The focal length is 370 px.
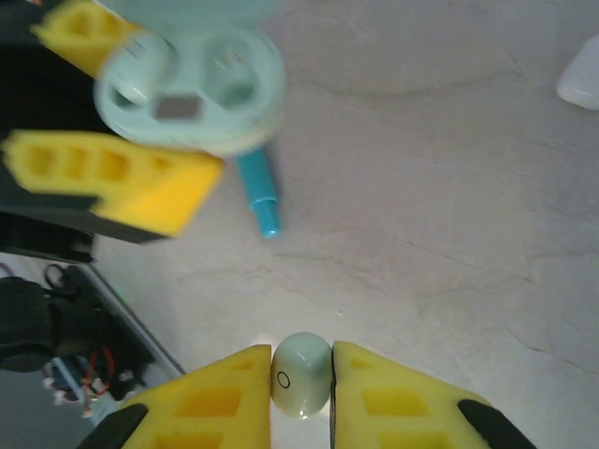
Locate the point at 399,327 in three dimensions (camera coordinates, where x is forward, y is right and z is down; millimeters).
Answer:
(328, 93, 91)

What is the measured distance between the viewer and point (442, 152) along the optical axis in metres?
0.343

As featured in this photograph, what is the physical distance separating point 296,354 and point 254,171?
32.2 cm

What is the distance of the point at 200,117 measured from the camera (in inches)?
4.11

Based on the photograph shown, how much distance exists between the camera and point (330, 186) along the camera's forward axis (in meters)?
0.382

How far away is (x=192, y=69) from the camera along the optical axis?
0.353 feet

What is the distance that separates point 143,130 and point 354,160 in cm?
29.3

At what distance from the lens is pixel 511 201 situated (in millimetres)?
311

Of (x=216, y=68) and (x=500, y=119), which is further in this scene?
(x=500, y=119)

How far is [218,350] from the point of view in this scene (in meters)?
0.398

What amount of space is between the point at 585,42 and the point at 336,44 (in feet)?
0.758

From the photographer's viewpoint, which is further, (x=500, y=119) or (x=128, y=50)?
(x=500, y=119)

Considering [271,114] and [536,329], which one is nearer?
[271,114]

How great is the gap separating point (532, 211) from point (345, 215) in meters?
0.161

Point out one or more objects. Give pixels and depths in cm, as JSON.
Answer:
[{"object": "earbud", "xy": [301, 377], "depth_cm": 8.1}, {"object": "mint case", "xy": [192, 89], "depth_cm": 10.6}]

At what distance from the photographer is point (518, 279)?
0.298m

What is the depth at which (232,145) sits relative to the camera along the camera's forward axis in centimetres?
10.8

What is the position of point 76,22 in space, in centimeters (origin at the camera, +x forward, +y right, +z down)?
(12.5, -7.5, -7.0)
